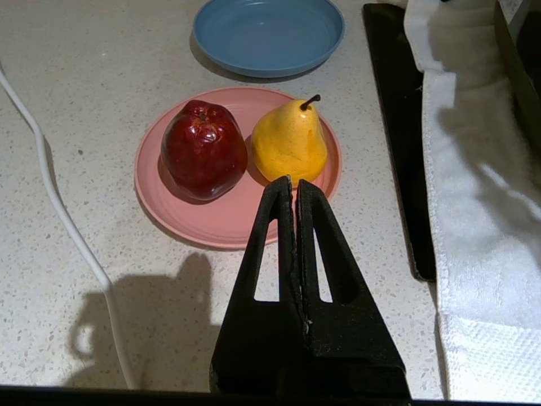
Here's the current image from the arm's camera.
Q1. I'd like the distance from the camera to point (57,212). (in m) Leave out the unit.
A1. 0.300

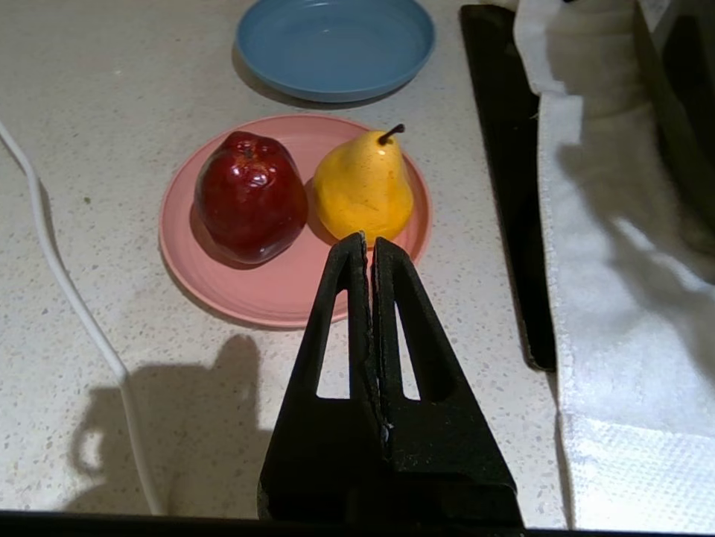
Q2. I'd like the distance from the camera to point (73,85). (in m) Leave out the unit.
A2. 0.402

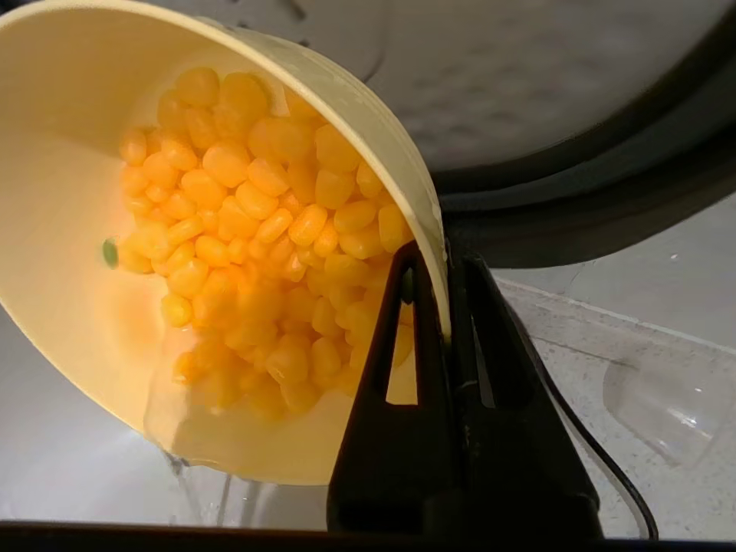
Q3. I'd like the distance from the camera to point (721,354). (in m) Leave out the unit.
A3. 0.380

